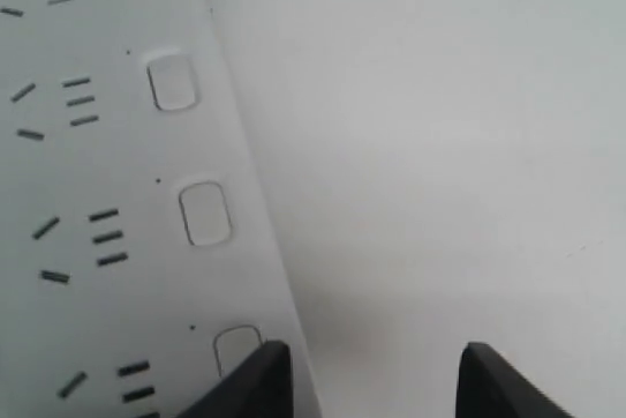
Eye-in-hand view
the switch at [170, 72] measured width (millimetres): 11
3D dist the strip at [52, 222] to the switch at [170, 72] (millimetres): 51
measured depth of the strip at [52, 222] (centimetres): 14.1
